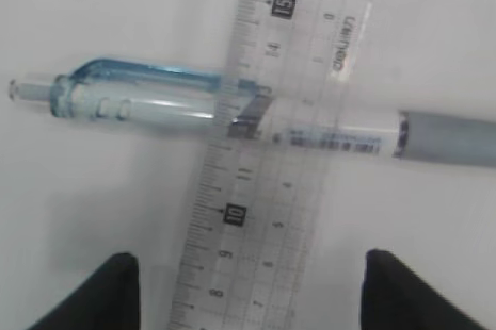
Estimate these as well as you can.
offset from gripper axis to the ruler located at (251, 234) (centimetres; positive means right and down):
[+0.0, -0.7]
remaining fingertip advance to the ruler located at (251, 234) (centimetres):
1.3
